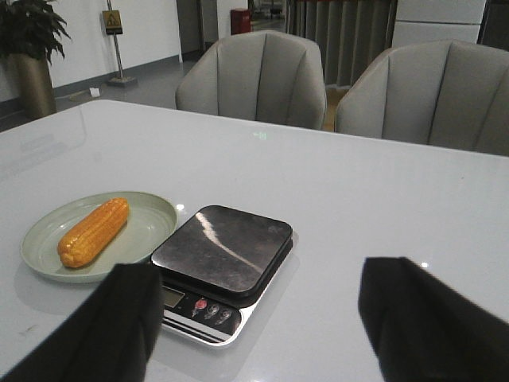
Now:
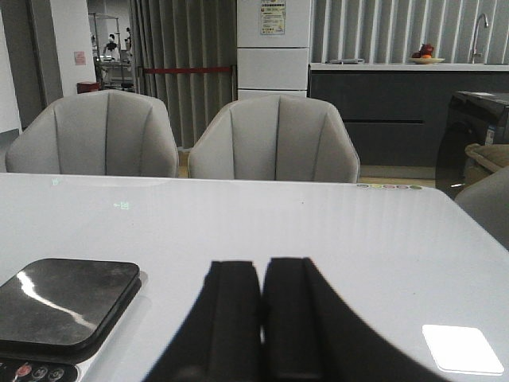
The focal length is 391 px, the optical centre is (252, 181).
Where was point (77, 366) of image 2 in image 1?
[241, 311]
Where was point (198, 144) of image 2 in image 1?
[349, 93]
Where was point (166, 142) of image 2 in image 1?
[317, 89]
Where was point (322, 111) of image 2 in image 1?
[501, 65]
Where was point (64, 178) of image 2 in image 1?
[222, 120]
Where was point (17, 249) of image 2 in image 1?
[189, 187]
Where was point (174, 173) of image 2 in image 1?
[320, 123]
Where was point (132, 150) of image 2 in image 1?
[282, 94]
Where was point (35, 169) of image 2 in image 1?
[197, 106]
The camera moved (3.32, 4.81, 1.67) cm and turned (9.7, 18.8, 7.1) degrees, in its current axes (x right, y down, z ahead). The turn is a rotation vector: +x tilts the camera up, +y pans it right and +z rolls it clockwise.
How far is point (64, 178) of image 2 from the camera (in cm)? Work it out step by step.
Same point in image 1: (222, 120)
Lens distortion: small
Corrected for the turn = (222, 120) rotated by (-9.7, -18.8, -7.1) degrees = (82, 198)
Disparity in y = 198 - 178 = 20 px
Pixels from centre = 198 - 181 = 17 px
Depth = (focal length * move down - pixels from centre * move ahead) / disparity = (391 * 4.81 - 17 * 1.67) / 20 = (1880.71 - 28.39) / 20 = 1852.32 / 20 = 92.6 cm
